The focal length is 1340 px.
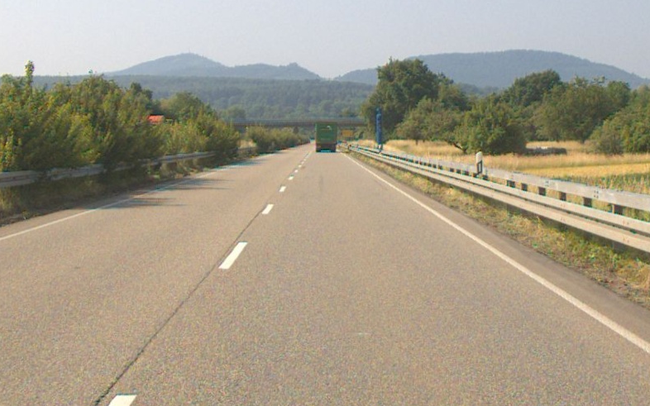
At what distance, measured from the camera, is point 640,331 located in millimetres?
11228

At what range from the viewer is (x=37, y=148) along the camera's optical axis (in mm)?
29909

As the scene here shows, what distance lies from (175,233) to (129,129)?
77.3 feet

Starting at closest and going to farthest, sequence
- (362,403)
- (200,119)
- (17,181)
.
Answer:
(362,403), (17,181), (200,119)

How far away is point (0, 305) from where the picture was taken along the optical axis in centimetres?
1243

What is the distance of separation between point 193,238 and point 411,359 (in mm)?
11729

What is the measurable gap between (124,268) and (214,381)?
25.2 feet

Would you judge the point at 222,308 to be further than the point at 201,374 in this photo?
Yes

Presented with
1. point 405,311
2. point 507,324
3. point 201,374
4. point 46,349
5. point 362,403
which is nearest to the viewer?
point 362,403

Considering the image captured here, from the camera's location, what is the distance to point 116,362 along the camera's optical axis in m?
9.36

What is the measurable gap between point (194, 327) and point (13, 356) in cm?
194

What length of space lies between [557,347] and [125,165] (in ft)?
121

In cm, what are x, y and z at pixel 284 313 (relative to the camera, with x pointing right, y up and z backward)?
(-37, -95, -1210)

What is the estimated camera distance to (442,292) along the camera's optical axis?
14.0 m

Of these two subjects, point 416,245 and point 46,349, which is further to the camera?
point 416,245

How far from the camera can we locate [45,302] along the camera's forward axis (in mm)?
12729

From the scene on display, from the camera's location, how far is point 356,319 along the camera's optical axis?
11.8 m

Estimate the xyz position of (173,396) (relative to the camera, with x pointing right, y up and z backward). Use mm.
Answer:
(-917, -1113, -8165)

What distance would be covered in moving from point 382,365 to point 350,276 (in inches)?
243

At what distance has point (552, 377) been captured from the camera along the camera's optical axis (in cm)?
885

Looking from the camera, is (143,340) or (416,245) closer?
(143,340)

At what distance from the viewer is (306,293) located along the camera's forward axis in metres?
13.8

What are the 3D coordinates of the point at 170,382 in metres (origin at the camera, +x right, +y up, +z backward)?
(-0.99, -1.09, -8.64)
